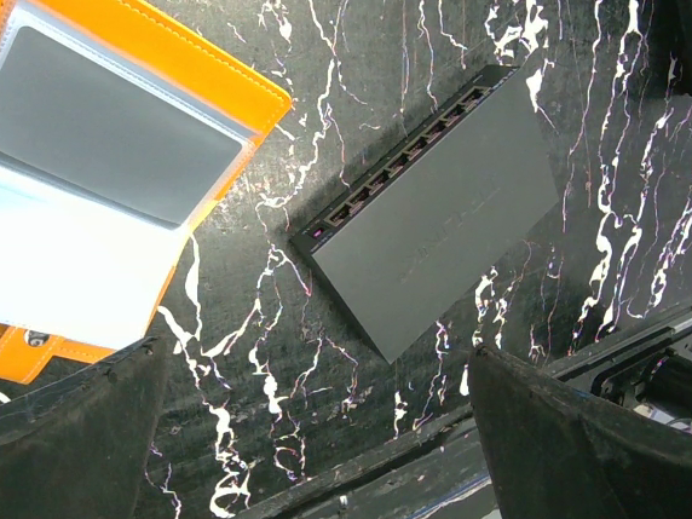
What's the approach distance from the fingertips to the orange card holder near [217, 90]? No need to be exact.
10 centimeters
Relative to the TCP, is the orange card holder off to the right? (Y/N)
N
